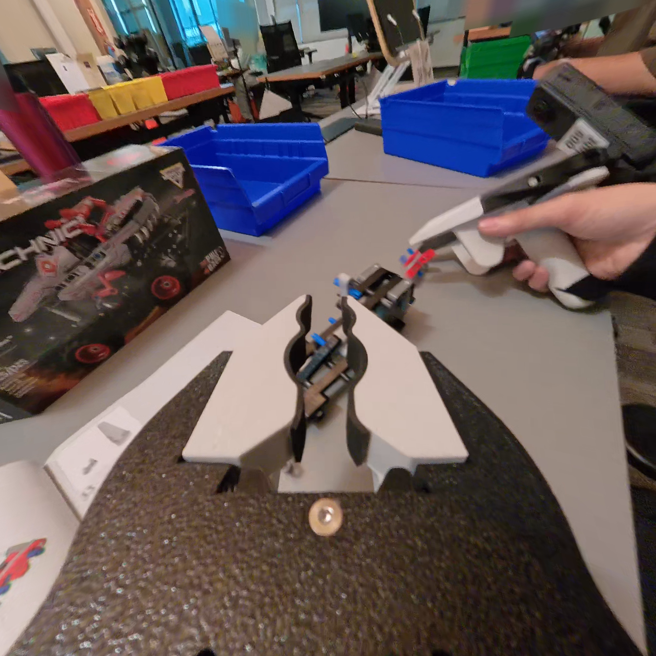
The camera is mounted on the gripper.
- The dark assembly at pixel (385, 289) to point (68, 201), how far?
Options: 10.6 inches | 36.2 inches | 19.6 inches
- 10.6 inches
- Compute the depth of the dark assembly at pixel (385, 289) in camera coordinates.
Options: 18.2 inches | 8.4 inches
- 8.4 inches
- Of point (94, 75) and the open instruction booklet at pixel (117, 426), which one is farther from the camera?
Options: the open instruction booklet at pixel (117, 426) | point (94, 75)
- point (94, 75)
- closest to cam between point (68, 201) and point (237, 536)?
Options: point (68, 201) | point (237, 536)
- point (237, 536)
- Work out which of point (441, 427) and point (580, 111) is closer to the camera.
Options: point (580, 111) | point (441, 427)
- point (441, 427)
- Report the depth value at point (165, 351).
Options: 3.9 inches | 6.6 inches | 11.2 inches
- 11.2 inches
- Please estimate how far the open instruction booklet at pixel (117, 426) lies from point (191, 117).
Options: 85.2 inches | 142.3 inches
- 85.2 inches
